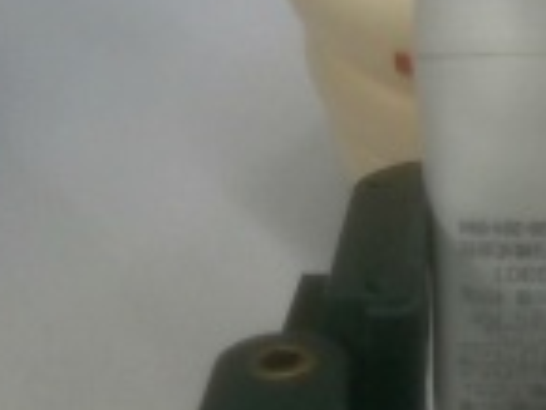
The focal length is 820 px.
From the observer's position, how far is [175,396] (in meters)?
0.236

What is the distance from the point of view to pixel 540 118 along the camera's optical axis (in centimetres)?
7.0

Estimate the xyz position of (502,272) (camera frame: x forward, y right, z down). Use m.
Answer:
(0.077, 0.022, 0.007)

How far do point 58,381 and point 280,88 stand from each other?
0.120 metres

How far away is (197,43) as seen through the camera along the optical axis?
0.322 m

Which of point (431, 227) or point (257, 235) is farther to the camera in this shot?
point (257, 235)

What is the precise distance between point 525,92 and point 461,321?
24 mm

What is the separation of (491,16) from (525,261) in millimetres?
23

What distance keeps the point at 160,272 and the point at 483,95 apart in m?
0.199

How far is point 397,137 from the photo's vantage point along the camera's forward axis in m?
0.201

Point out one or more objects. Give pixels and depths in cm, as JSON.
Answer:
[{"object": "holder", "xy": [355, 5], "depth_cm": 17.6}, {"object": "tube", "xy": [521, 193], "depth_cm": 7.3}]

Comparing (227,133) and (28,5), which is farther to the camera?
(28,5)

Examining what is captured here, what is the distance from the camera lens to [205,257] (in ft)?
0.857

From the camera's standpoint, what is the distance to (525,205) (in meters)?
0.073

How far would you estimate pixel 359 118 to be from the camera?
20.8 cm

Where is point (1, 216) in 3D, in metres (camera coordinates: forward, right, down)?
(0.291, -0.086, 0.003)

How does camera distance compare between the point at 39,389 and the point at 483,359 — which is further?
the point at 39,389

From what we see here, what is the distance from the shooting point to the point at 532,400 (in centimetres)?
7.8
